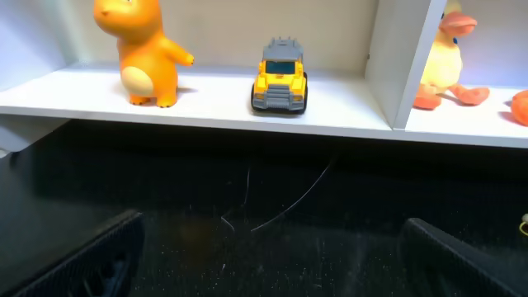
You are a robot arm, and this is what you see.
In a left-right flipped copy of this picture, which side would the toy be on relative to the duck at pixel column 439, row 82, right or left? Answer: right
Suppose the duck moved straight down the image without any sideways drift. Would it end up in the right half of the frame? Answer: yes
